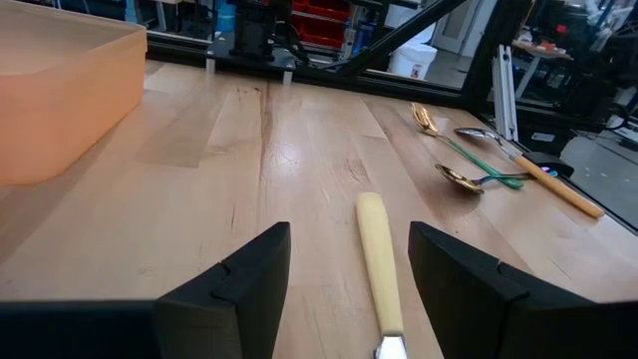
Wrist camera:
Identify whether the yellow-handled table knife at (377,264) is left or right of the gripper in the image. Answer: right
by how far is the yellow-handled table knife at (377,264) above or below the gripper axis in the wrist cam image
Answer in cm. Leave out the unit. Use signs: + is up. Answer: -4.9
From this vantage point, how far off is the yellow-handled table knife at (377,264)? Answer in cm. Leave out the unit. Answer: 18.0
